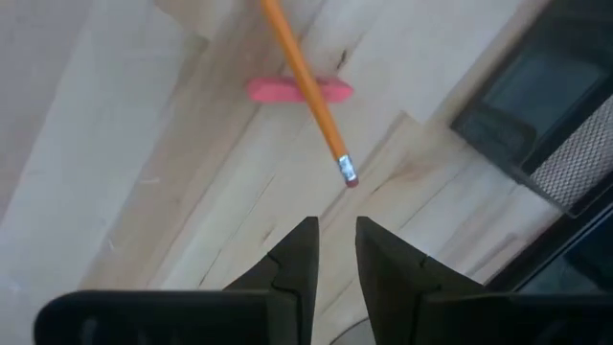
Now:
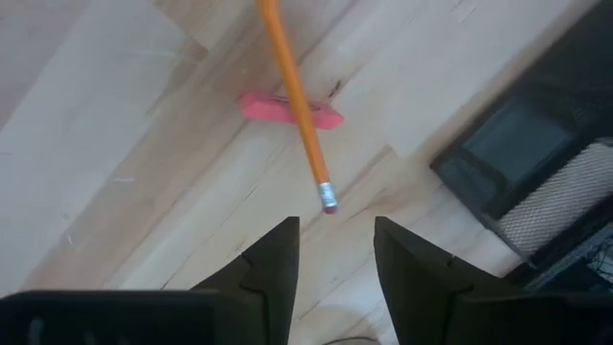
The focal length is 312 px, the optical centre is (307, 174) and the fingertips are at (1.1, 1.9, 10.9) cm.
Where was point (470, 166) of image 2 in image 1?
[493, 121]
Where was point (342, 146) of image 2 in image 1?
[356, 117]
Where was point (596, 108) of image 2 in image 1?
out of view
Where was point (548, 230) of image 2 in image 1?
[588, 176]
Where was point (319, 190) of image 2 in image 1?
[339, 165]
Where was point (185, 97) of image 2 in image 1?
[194, 91]
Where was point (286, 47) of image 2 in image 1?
[285, 24]
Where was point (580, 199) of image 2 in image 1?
out of view
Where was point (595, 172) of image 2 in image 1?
out of view
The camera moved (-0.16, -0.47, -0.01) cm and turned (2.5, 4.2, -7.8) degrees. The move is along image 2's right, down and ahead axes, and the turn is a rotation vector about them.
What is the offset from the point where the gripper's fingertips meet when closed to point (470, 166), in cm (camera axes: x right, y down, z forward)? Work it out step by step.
Same point in image 1: (493, 121)
Lens distortion: small
Corrected for the turn = (493, 121) rotated by (-2.5, -4.2, 7.8) degrees = (467, 160)
Disparity in y = 160 - 166 = -6 px, too small to triangulate
Estimated depth ≈ 19.1 cm
Right of the camera = (x - centre x) × depth / focal length = (470 - 307) × 19.1 / 312 = 10.0 cm
Down from the camera = (y - centre y) × depth / focal length = (166 - 174) × 19.1 / 312 = -0.5 cm
Offset = (right, down, depth) - fingertips = (10.0, -0.5, 19.1) - (1.1, 1.9, 10.9) = (8.9, -2.4, 8.2) cm
Between the fingers? no
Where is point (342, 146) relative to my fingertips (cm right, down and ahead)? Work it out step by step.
Same point in image 1: (356, 117)
Lens distortion: small
Corrected for the turn = (356, 117) rotated by (-2.5, -4.2, 7.8) degrees = (339, 137)
Disparity in y = 137 - 146 = -9 px, too small to triangulate
Estimated depth ≈ 18.5 cm
Right of the camera = (x - centre x) × depth / focal length = (342 - 307) × 18.5 / 312 = 2.1 cm
Down from the camera = (y - centre y) × depth / focal length = (146 - 174) × 18.5 / 312 = -1.7 cm
Offset = (right, down, depth) - fingertips = (2.1, -1.7, 18.5) - (1.1, 1.9, 10.9) = (1.0, -3.6, 7.6) cm
Between the fingers? no
